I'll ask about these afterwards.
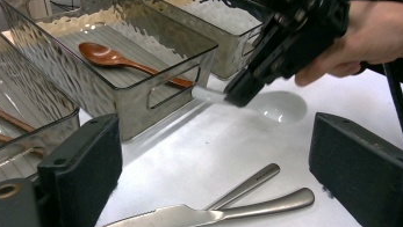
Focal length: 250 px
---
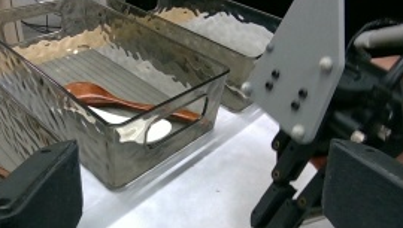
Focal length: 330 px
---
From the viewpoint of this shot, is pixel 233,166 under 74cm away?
Yes
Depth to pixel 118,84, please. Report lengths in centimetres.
About 41.7cm
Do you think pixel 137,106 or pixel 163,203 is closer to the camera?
Pixel 163,203
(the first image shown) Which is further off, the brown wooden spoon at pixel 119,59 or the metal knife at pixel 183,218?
The brown wooden spoon
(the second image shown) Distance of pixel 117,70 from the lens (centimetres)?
About 44.4cm
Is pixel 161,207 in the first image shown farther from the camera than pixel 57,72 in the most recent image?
No
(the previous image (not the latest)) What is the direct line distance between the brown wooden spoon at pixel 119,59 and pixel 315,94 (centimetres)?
About 31.1cm
